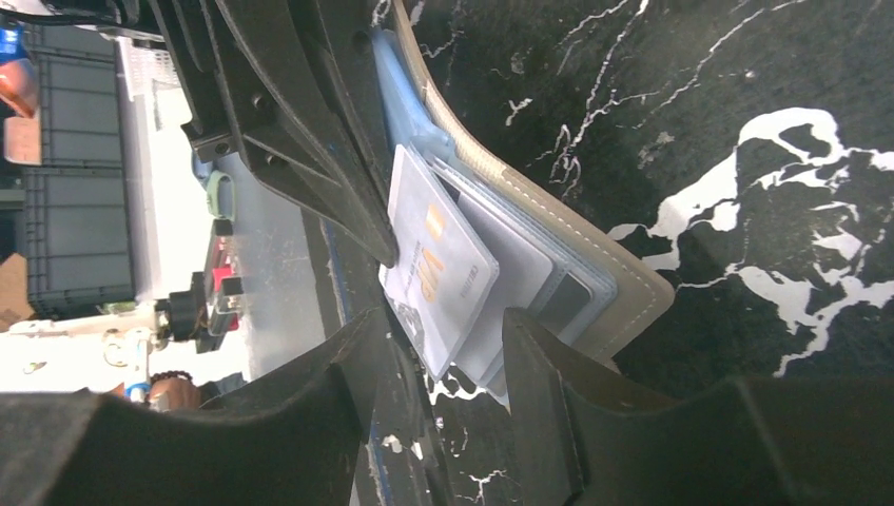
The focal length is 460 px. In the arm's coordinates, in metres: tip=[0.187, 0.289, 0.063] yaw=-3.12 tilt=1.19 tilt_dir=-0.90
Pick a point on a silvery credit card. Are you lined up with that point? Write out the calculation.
Silvery credit card: pixel (439, 279)
Where the gripper would land, going straight down: (456, 314)
Gap right in the image ≈ -0.007 m
Gap up in the image ≈ 0.011 m
Image right, in the arm's axes = (cos(yaw), sin(yaw)) = (cos(-3.12), sin(-3.12)) = (-1.000, -0.022)
Image up, in the arm's axes = (-sin(yaw), cos(yaw)) = (0.022, -1.000)
Move = gap right * image right + gap up * image up = -0.007 * (-1.000, -0.022) + 0.011 * (0.022, -1.000) = (0.007, -0.011) m
New position = tip + move = (0.187, 0.289) + (0.007, -0.011) = (0.194, 0.278) m
Distance to move = sqrt(0.007^2 + (-0.011)^2) = 0.013 m
Lined up (within 0.02 m)? 0.013 < 0.02, so yes
